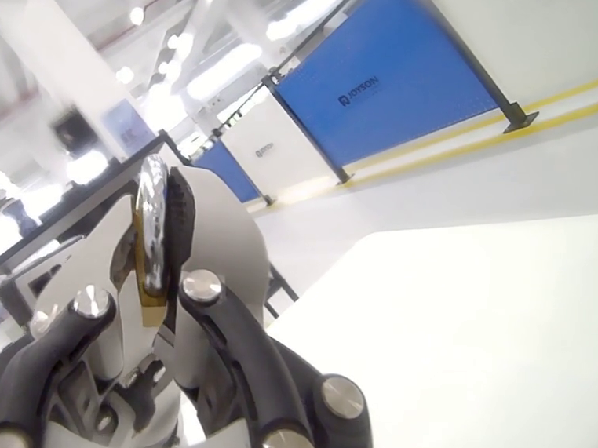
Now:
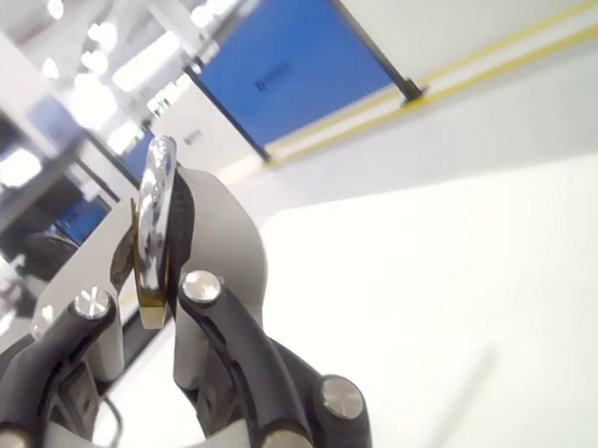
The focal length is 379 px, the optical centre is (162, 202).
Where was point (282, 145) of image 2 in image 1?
[364, 165]
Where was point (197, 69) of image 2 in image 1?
[275, 81]
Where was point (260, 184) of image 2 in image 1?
[334, 204]
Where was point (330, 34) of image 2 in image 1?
[426, 50]
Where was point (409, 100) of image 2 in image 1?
[513, 127]
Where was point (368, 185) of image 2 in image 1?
[459, 217]
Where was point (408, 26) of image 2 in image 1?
[517, 46]
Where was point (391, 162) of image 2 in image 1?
[488, 193]
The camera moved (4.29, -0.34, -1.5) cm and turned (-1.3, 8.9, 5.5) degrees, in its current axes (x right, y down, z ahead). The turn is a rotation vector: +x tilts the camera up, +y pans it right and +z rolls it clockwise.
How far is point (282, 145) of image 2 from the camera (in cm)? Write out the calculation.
In image 1: (364, 165)
Lens distortion: small
With the camera's turn undone = (364, 165) rotated by (1.3, -8.9, -5.5) degrees = (290, 144)
Disparity in x = 290 − 282 = 8 px, too small to triangulate
Estimated depth ≈ 328.5 cm
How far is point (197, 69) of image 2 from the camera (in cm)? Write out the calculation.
In image 1: (275, 81)
Lens distortion: small
With the camera's turn undone = (275, 81) rotated by (1.3, -8.9, -5.5) degrees = (202, 68)
Disparity in x = 202 − 197 = 5 px, too small to triangulate
Estimated depth ≈ 325.7 cm
